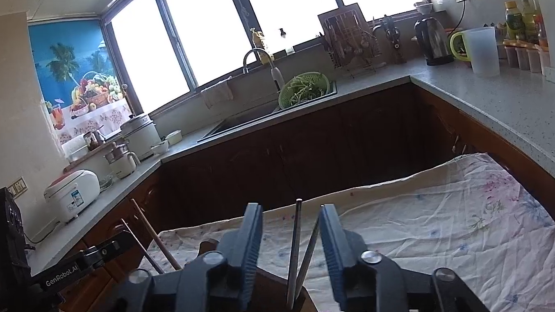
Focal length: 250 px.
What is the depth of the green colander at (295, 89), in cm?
145.2
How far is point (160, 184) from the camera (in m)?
1.337
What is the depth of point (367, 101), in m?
1.078
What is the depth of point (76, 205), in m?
0.934
